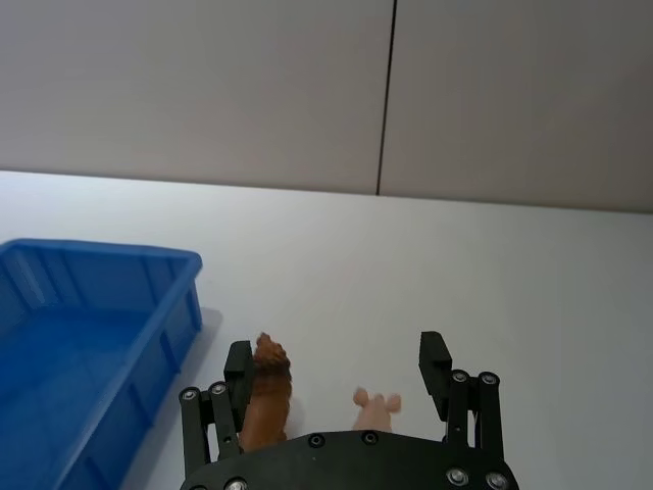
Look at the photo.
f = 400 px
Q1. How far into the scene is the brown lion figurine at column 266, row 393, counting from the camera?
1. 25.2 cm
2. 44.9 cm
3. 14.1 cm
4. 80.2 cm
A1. 1

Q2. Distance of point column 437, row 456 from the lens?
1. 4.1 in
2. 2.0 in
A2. 1

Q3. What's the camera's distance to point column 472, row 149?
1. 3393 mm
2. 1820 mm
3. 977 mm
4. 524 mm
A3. 4

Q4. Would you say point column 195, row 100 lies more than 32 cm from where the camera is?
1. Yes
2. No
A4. 1

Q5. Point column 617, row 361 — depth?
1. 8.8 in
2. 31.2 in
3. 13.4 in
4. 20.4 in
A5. 3

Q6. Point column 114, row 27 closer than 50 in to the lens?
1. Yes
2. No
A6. 1

